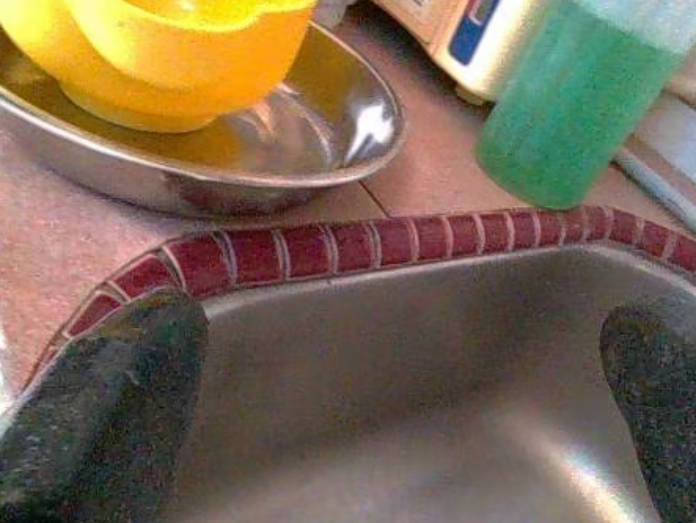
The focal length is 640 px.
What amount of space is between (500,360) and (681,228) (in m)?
0.123

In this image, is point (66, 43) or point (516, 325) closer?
point (66, 43)

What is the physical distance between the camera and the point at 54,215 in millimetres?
181

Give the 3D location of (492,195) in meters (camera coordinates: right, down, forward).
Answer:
(0.068, -0.031, 0.294)

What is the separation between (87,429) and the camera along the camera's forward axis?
63 millimetres

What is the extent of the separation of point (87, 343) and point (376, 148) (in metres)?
0.175

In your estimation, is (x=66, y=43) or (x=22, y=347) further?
(x=66, y=43)

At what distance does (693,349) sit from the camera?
0.078 meters

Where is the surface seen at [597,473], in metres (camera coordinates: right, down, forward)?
(0.149, 0.127, 0.366)

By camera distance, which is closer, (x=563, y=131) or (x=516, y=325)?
(x=563, y=131)

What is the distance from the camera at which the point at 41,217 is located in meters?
0.179

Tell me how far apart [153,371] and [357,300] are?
0.547ft

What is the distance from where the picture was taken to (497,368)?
35.3 centimetres

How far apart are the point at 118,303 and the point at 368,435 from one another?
19.0 centimetres

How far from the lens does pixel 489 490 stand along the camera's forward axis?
354mm

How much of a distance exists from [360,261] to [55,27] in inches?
4.77

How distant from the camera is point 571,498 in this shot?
365 mm

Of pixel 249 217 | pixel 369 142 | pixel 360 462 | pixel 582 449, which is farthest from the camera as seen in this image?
pixel 582 449

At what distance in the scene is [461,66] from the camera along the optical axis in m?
0.323

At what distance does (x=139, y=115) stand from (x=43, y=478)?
176mm

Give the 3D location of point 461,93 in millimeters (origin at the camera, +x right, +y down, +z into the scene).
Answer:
(61, -90, 339)

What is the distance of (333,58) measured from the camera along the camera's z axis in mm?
281

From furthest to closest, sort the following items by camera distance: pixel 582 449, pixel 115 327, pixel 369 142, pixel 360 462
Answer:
pixel 582 449 > pixel 360 462 > pixel 369 142 > pixel 115 327
